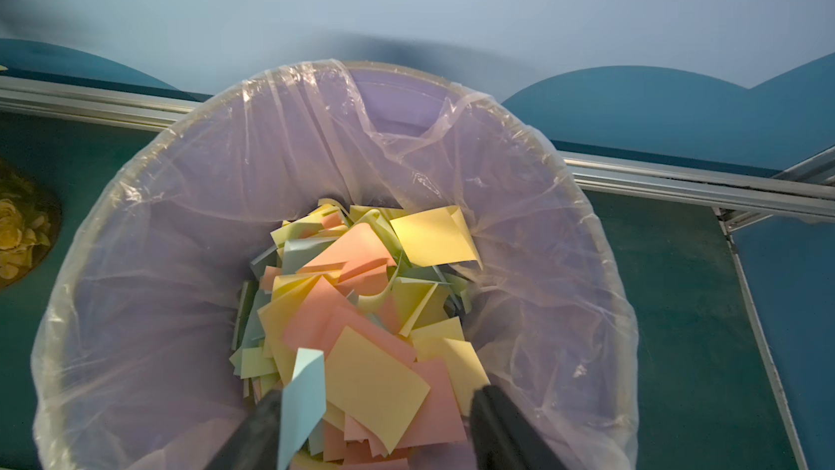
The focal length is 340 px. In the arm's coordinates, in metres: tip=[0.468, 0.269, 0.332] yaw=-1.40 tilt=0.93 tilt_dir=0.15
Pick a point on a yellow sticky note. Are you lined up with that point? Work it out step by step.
Yellow sticky note: pixel (373, 388)
Where the gripper would land if lowered vertically: (370, 409)
Gap right in the picture ~ 0.003 m
Gap up in the picture ~ 0.014 m
Picture right, in the arm's axes = (cos(yaw), sin(yaw)) = (cos(-1.40), sin(-1.40)) = (0.170, -0.985)
Picture up, in the arm's axes = (-sin(yaw), cos(yaw)) = (0.985, 0.170)
Move = gap right * picture right + gap up * picture up = 0.003 * (0.170, -0.985) + 0.014 * (0.985, 0.170) = (0.014, -0.001) m
New position = tip + move = (0.468, 0.269) + (0.014, -0.001) = (0.482, 0.268) m
Length of the move = sqrt(0.014**2 + (-0.001)**2) = 0.014 m
Lined up (within 0.02 m)? 0.014 < 0.02, so yes
